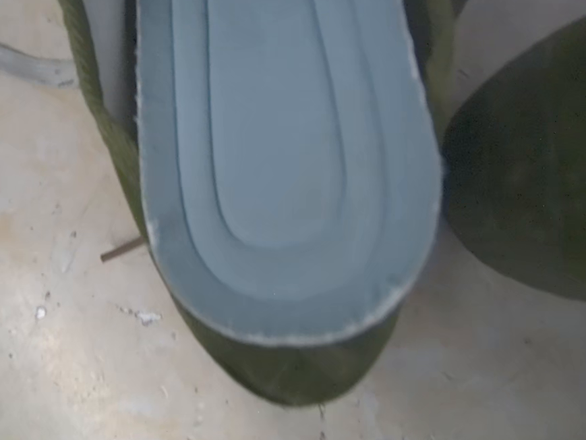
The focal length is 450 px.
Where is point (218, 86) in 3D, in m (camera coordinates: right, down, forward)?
(-0.017, -0.028, 0.099)

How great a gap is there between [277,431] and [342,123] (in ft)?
0.383

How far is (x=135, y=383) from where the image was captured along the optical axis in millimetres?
165

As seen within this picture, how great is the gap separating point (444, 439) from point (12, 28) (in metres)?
0.213

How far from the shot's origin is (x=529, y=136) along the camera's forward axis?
0.124 metres

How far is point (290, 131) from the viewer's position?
98 millimetres

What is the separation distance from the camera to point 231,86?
0.099 metres

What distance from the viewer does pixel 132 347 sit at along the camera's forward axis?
0.540 ft

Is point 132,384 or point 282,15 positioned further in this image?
point 132,384

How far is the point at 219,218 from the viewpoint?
0.312 ft

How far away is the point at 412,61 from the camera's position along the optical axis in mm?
92

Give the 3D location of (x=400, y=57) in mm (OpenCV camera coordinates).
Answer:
(20, -30, 94)

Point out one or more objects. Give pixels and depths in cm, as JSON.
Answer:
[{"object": "blue-grey insole", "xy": [280, 82], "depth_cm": 9.9}]

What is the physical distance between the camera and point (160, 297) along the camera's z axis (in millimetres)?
165

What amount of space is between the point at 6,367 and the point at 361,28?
167 millimetres
